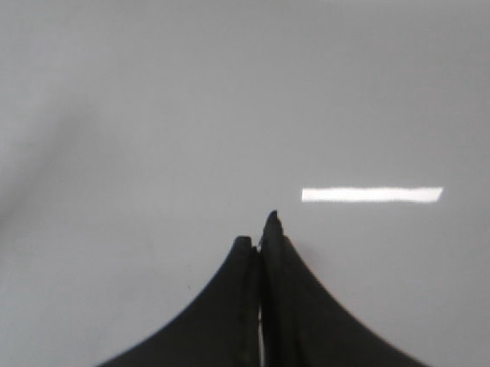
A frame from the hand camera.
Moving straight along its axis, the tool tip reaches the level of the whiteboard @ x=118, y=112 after 347 millimeters.
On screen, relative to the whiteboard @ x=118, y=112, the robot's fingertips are lower.
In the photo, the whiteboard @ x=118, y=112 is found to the left of the gripper.
